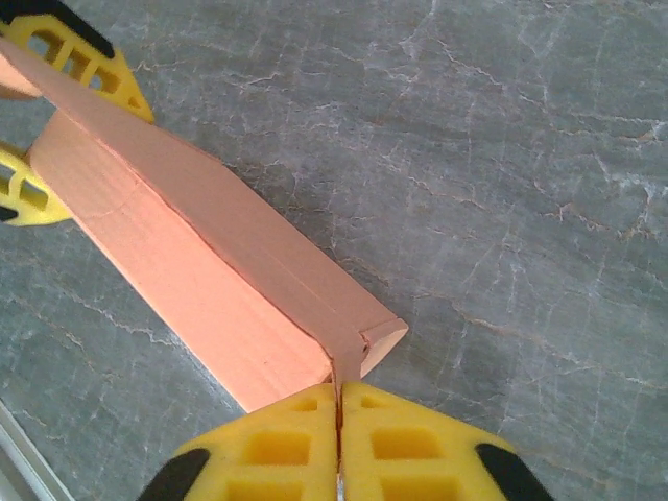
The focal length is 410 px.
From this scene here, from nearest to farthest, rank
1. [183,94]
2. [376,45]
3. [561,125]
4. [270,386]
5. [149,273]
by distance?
[270,386] < [149,273] < [561,125] < [376,45] < [183,94]

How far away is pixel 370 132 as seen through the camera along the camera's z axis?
9.28 inches

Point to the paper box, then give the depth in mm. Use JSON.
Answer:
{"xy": [209, 277], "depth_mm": 122}

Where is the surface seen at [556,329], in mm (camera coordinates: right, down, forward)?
(105, 40, 195)

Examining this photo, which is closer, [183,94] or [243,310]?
[243,310]

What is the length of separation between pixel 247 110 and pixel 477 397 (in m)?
0.213

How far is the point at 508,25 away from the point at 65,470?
374 millimetres

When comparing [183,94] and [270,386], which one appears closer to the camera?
[270,386]

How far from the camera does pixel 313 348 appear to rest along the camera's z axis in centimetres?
10.6

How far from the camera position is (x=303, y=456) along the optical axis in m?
0.072

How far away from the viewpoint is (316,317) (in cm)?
11.6

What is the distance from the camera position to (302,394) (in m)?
0.083

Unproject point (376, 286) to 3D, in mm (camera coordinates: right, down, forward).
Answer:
(20, 21, 220)

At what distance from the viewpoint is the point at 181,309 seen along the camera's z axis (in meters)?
0.127

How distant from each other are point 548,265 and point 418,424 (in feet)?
0.522

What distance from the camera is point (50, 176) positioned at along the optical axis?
6.04 inches

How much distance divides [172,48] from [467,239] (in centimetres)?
23.9

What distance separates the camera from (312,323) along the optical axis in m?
0.110
